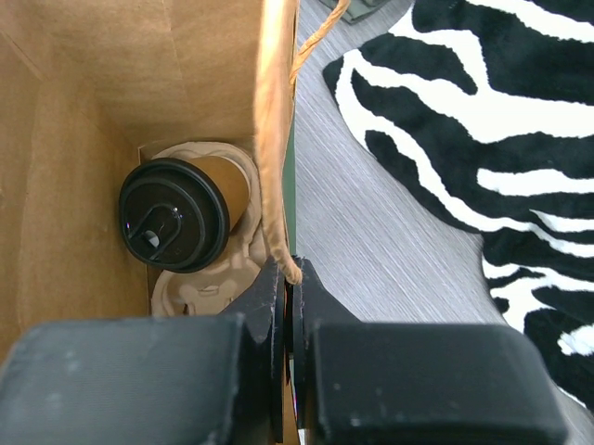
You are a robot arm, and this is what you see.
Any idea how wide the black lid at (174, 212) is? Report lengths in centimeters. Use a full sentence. Side to side, the width of the black lid at (174, 212) is about 7.4 centimeters.
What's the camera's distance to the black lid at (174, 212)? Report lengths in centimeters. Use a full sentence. The distance from the camera to the black lid at (174, 212) is 23.7 centimeters.
